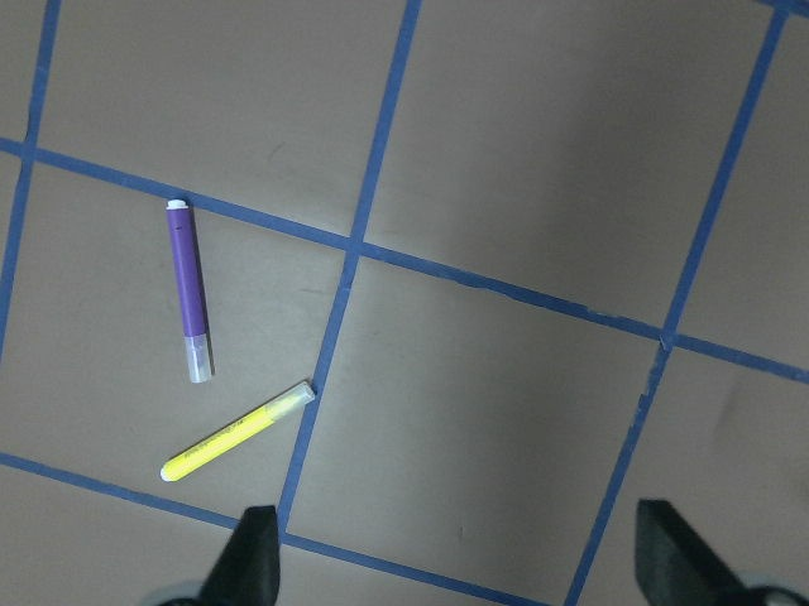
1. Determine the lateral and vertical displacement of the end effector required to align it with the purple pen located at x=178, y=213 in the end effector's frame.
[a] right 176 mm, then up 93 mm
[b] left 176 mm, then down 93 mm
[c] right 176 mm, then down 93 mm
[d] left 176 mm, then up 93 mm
d
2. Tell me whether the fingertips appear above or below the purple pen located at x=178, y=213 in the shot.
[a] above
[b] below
b
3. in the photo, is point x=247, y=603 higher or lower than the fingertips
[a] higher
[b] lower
b
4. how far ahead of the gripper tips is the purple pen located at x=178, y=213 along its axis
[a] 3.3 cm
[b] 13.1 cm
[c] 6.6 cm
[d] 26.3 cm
d
